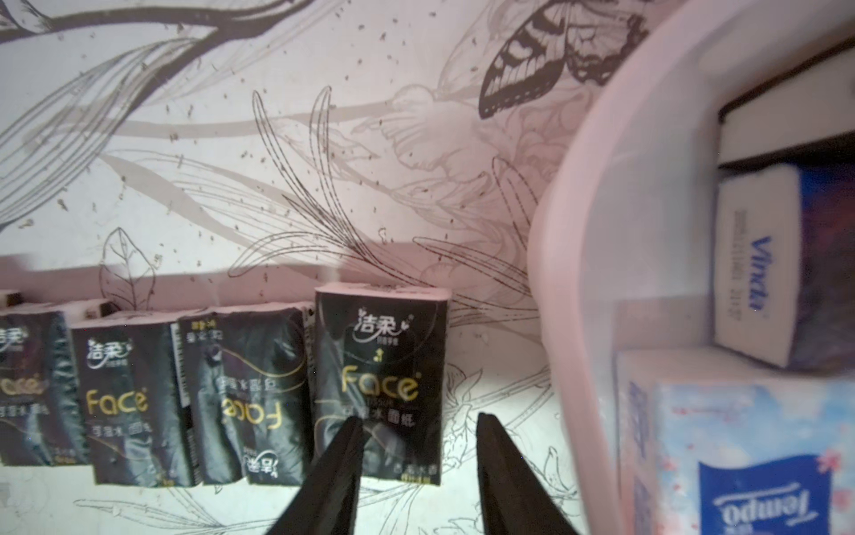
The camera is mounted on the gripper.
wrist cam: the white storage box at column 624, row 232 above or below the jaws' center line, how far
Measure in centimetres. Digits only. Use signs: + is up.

4.8

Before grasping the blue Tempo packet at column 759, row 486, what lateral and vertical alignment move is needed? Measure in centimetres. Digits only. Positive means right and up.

(9.3, 0.0)

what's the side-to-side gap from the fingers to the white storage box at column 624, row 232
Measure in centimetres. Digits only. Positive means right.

7.4

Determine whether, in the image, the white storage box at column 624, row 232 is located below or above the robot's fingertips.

above

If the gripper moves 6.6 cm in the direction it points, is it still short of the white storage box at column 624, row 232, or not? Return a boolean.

false

